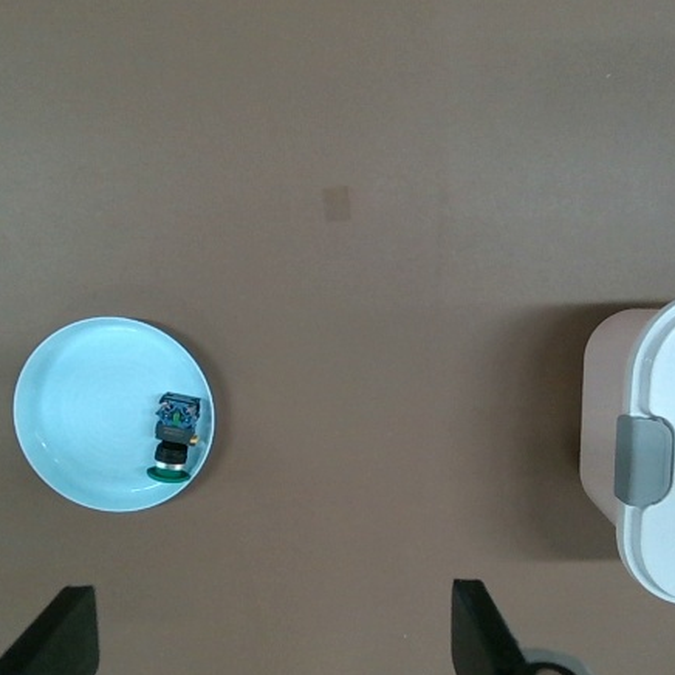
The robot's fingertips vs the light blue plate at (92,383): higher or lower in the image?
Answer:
lower
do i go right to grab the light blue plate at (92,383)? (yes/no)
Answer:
no
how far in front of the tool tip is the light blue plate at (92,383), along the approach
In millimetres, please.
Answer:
401 mm
